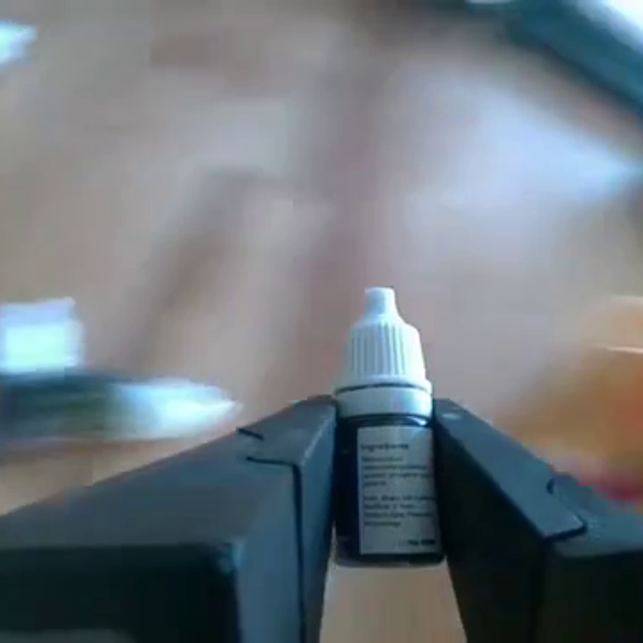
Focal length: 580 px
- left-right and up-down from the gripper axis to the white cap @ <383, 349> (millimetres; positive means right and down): (-2, -16)
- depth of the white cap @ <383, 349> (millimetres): 101
